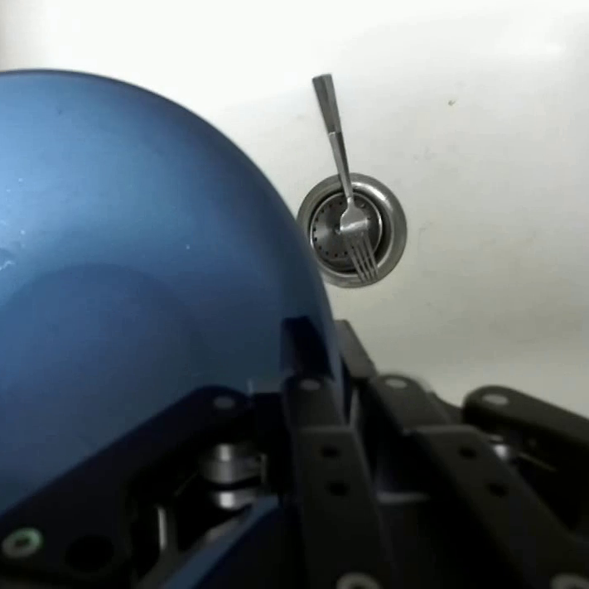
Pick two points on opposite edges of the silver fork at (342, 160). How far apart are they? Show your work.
True size ≈ 20.6 cm
Edges: (327, 73), (363, 282)
Size in pixels = √((363 - 327)² + (282 - 73)²) = 212 px
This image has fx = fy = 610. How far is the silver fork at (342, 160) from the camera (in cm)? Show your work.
Depth = focal length · true size / size in pixels = 610 · 20.6 / 212 = 59.3 cm
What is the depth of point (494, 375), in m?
0.604
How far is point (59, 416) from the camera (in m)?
0.220
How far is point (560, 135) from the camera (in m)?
0.609
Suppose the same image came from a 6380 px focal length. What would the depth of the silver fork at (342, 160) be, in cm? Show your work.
Depth = focal length · true size / size in pixels = 6380 · 20.6 / 212 = 619.9 cm
